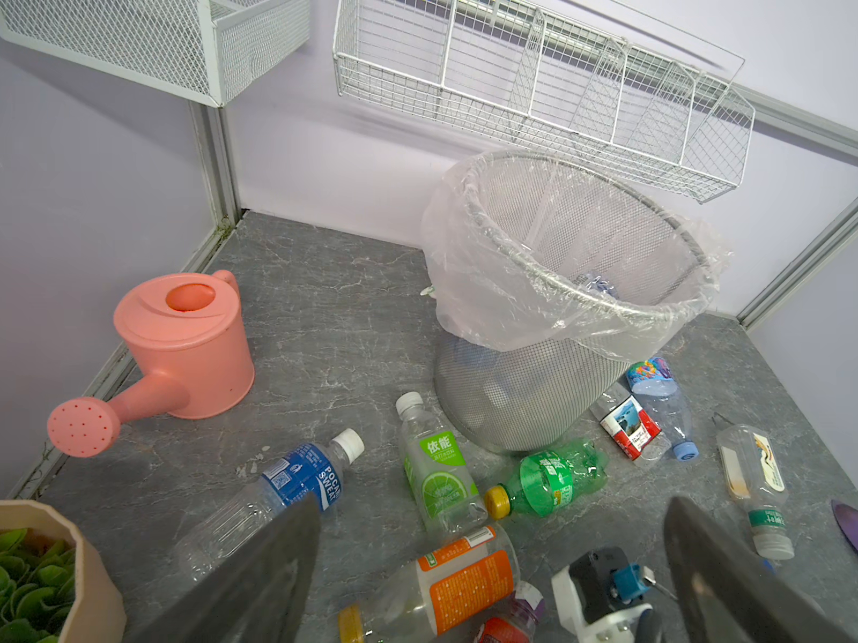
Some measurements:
(1) Tell me which way, left or right, the TCP should go for the green bottle at pixel x=559, y=474.
1. left
2. right
Solution: 2.
(2) Say whether the lime-labelled bottle at pixel x=445, y=492 is less than 10 centimeters from the pincer tips.
1. Yes
2. No
Solution: 2.
(3) How far ahead of the fingertips, in the direction they point, is the green bottle at pixel x=559, y=474?
1. 88 centimeters
2. 23 centimeters
3. 45 centimeters
Solution: 2.
